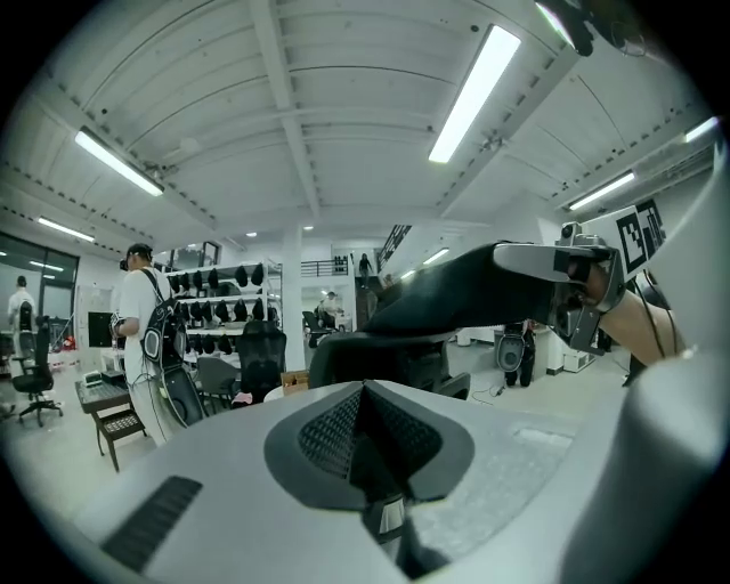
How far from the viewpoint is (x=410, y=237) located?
3980mm

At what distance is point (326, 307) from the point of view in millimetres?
4865

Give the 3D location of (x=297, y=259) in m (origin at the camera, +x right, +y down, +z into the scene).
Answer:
(-0.998, -0.520, 2.468)

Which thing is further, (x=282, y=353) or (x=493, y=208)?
(x=493, y=208)

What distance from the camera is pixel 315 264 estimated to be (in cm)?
800.9

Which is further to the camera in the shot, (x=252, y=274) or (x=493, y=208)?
(x=493, y=208)

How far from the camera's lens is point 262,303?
1.826 meters

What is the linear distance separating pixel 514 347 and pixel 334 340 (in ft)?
8.502

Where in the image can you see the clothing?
[456,298]

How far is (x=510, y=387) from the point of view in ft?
5.845

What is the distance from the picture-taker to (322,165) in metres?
1.734

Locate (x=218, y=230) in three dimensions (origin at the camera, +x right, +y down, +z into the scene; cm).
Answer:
(-251.3, -109.5, 237.0)

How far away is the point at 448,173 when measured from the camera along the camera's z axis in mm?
1874

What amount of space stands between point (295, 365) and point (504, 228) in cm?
419.6

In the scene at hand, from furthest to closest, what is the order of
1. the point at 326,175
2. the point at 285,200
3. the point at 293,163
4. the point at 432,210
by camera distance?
the point at 432,210
the point at 285,200
the point at 326,175
the point at 293,163

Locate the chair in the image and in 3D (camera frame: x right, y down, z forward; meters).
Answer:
[382, 362], at (0.033, 0.117, 0.282)

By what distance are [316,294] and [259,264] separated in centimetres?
608.3

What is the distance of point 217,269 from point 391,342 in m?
2.503

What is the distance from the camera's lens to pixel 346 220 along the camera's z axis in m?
2.601
